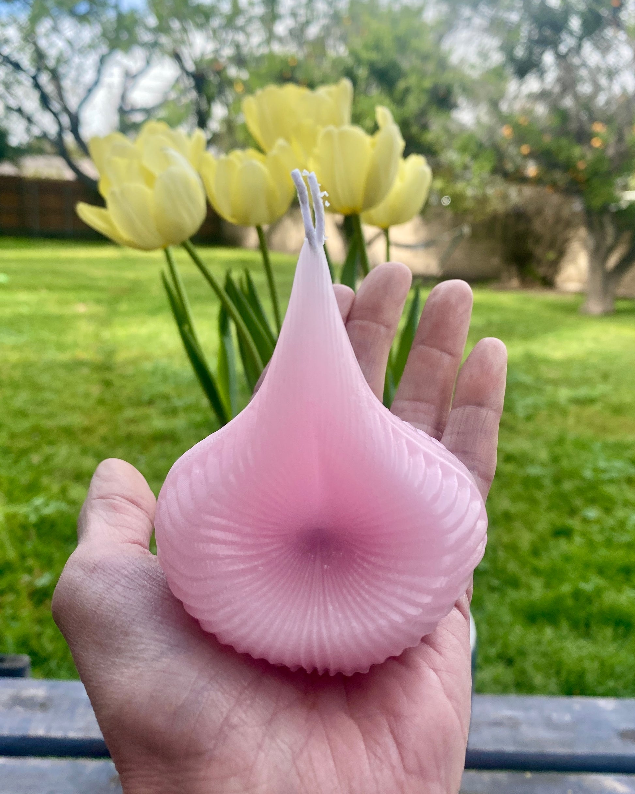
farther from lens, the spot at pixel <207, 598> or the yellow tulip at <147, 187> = the yellow tulip at <147, 187>
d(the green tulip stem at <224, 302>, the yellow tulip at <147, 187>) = 2.5 in
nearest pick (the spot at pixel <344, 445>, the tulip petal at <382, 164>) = the spot at pixel <344, 445>
